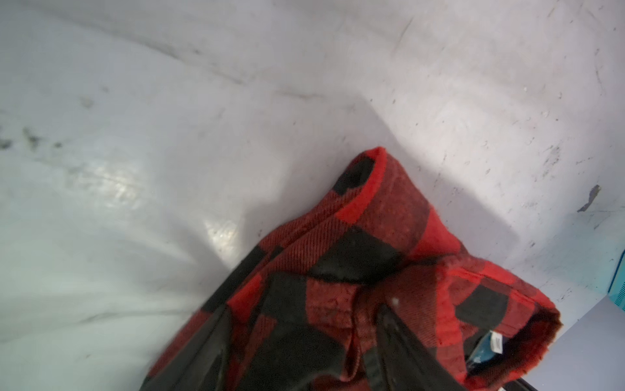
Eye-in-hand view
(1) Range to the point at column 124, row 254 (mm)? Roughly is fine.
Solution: Approximately 78 mm.
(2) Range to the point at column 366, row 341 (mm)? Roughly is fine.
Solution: Approximately 82 mm.
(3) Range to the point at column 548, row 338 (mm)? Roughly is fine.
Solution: Approximately 165 mm.
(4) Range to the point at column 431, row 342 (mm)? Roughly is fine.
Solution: Approximately 85 mm.
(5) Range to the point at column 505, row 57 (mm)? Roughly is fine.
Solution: Approximately 102 mm.
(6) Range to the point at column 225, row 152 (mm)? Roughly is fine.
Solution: Approximately 75 mm.
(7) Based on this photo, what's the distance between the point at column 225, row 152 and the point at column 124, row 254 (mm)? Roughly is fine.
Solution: Approximately 50 mm.
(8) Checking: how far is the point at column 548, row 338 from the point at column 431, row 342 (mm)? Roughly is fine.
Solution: Approximately 162 mm.
